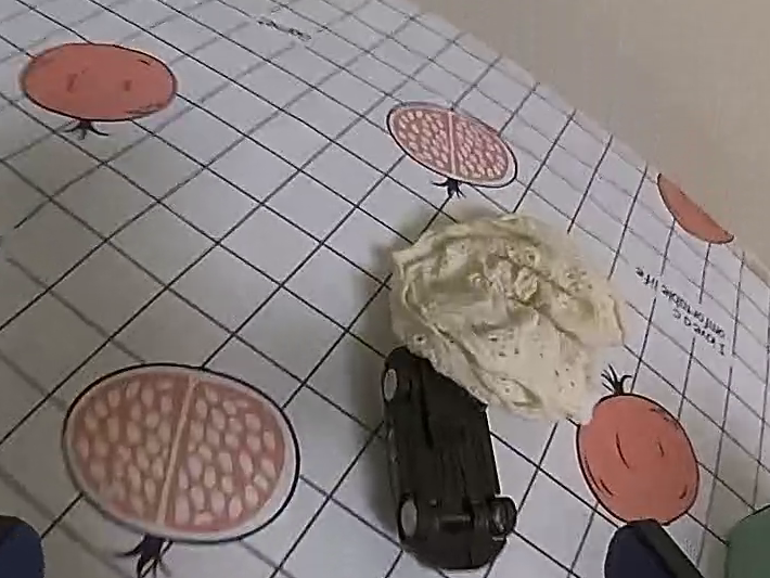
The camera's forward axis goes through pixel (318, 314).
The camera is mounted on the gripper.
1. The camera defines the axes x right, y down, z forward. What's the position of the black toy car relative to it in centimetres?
(3.6, 4.0, 19.4)
